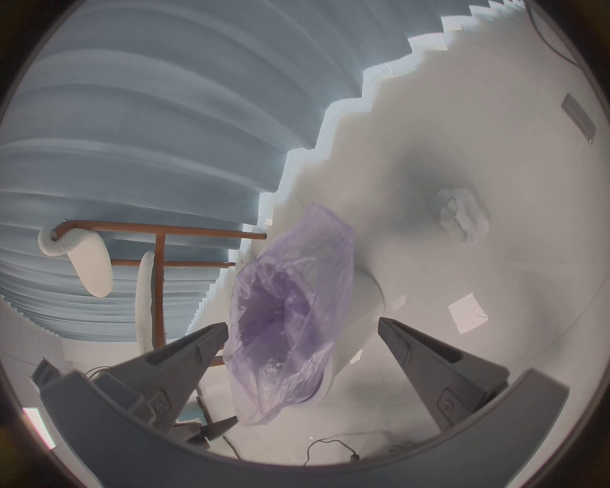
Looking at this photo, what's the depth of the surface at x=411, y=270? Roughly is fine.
30 cm.
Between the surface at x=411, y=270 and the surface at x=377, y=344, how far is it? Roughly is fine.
19 cm.
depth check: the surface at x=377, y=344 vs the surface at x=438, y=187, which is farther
The surface at x=377, y=344.
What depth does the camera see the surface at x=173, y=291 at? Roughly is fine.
92 cm.
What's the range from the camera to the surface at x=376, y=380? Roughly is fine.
31 cm.
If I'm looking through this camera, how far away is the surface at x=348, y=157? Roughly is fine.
42 cm.
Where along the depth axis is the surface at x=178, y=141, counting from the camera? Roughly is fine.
32 cm.
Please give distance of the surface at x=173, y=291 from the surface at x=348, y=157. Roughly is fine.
126 cm.
